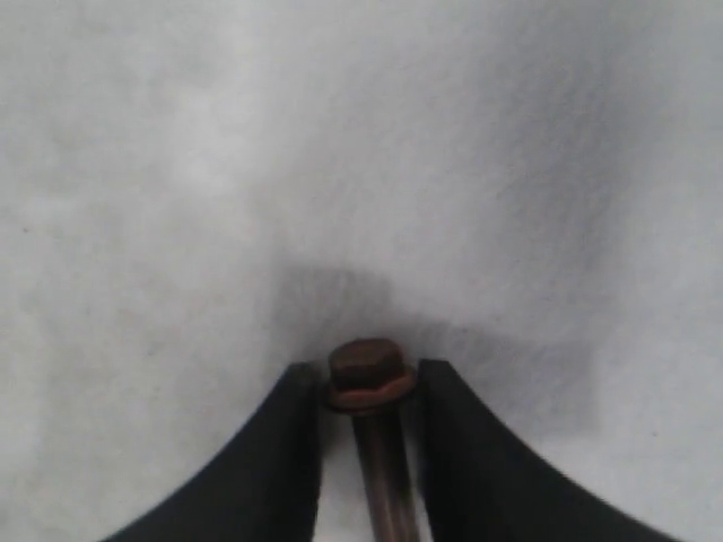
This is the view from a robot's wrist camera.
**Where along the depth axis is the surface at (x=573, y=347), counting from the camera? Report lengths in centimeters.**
12.4 centimeters.

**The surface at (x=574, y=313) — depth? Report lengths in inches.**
4.9 inches.

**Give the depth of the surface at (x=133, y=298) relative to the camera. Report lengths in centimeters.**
11.8 centimeters.

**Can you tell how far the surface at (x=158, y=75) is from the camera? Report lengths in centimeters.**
11.6 centimeters.

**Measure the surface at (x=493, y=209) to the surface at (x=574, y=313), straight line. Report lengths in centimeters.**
2.9 centimeters.

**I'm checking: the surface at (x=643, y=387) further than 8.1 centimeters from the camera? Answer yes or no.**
Yes.

